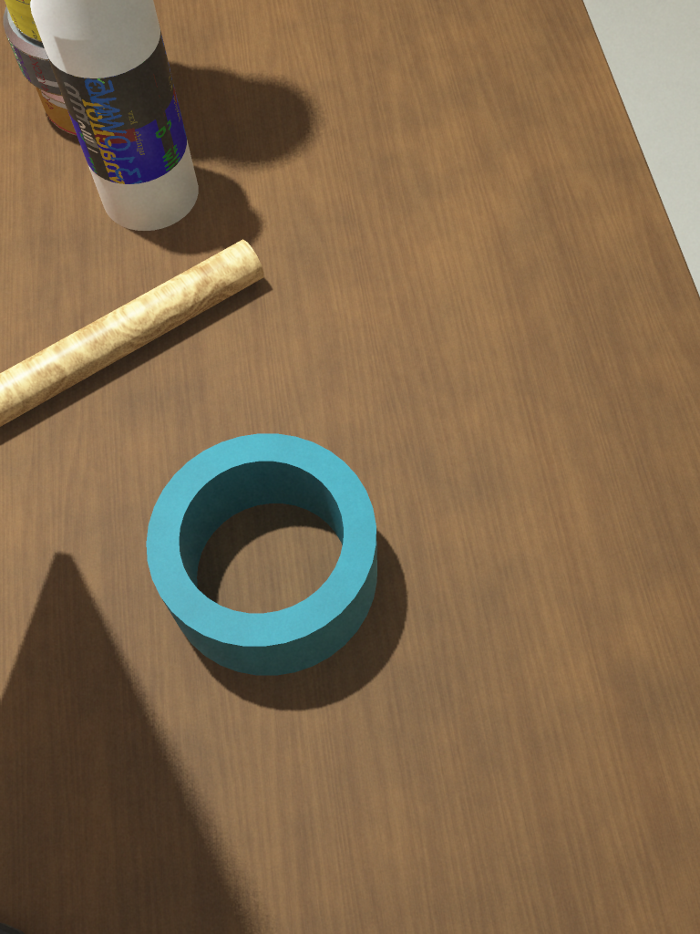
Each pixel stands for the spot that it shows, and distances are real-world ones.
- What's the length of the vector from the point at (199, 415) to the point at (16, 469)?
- 10.1 cm.
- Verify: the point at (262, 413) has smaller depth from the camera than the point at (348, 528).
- No.
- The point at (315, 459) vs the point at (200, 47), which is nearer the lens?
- The point at (315, 459).
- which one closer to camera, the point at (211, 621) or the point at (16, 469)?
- The point at (211, 621).
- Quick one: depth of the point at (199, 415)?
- 53.6 cm.
